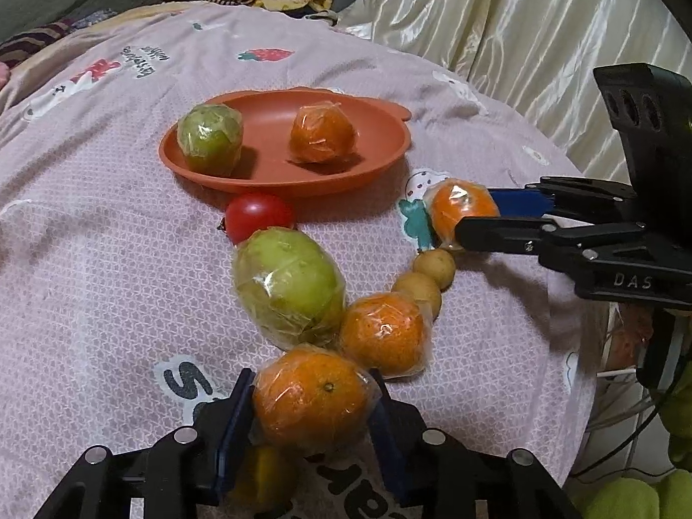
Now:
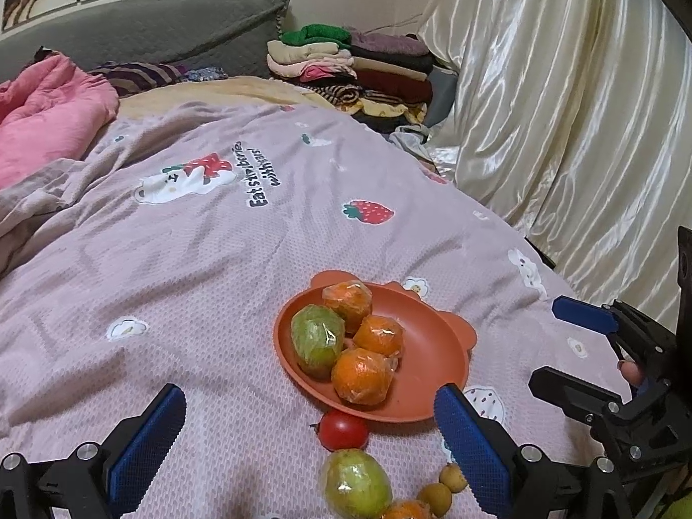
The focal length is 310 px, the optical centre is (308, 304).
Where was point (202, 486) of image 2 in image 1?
[82, 339]
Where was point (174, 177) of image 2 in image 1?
[61, 88]
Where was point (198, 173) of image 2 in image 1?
[86, 78]
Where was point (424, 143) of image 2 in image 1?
[334, 25]
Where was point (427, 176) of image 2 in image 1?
[333, 30]
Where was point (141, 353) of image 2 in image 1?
[17, 218]
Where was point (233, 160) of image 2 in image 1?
[121, 59]
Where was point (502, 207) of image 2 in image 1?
hidden
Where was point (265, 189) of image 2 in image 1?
[154, 64]
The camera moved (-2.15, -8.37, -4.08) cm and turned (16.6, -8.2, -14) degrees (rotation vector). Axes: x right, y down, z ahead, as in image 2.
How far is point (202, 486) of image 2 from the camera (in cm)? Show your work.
Match in image 1: (82, 339)
Lens distortion: too large to triangulate
Depth ~ 15.4 cm
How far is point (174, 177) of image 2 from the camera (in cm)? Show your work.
Match in image 1: (61, 88)
Lens distortion: too large to triangulate
Depth ~ 39.1 cm
